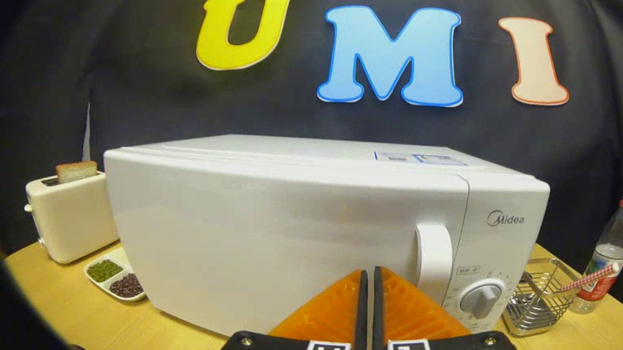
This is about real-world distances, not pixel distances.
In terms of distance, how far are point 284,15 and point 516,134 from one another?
68.7 cm

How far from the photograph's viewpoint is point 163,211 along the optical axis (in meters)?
0.19

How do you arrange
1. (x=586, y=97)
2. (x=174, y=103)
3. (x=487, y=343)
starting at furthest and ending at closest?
(x=174, y=103)
(x=586, y=97)
(x=487, y=343)

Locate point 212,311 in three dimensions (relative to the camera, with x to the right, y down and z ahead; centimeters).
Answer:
(-10.4, 14.7, 21.6)

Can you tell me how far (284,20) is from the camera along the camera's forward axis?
0.60 m

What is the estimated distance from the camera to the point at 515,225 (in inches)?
5.59

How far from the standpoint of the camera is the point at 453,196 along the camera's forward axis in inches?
5.70

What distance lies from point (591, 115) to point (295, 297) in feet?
2.51

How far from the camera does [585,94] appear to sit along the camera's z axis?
0.37 meters

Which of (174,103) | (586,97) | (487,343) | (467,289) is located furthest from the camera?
(174,103)

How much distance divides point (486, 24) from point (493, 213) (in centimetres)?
65.4

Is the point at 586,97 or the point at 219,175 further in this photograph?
the point at 586,97

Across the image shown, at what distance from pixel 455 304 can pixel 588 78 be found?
746 millimetres

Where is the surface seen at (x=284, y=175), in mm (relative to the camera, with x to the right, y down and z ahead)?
(-17, 1, 162)

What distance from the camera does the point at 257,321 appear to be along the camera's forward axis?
0.20 m

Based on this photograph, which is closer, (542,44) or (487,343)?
(487,343)

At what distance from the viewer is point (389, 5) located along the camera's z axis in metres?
0.54

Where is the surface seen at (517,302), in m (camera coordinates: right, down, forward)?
(0.258, 0.206, 0.240)

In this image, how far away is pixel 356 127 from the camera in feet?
1.96

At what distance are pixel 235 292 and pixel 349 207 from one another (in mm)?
132

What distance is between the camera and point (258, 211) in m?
0.17

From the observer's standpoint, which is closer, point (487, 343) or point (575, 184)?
point (487, 343)

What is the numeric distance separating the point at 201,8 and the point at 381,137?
0.73m
